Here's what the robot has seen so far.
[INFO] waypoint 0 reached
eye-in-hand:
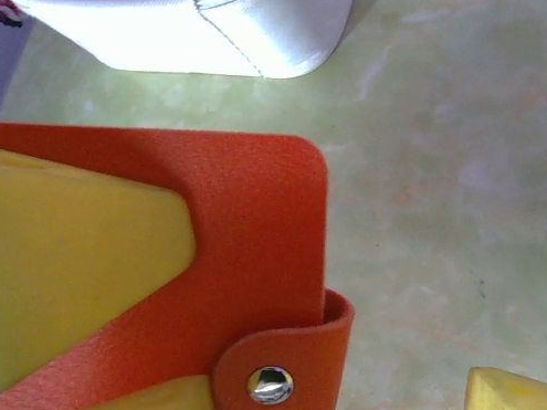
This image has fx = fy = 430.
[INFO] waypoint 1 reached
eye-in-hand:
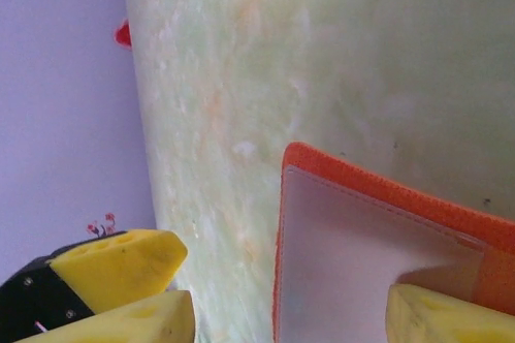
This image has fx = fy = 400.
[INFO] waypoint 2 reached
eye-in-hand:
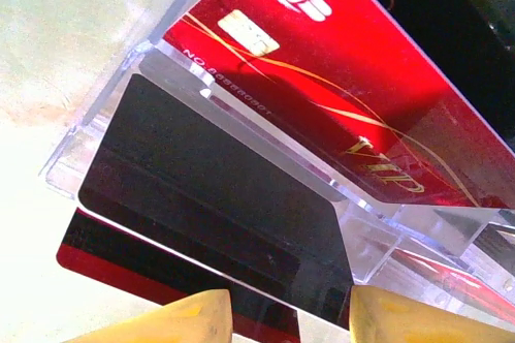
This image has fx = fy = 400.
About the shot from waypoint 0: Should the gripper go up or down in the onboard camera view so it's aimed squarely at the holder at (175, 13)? Up, in the camera frame.
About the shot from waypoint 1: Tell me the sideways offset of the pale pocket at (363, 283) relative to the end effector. 1.9 cm right or so.
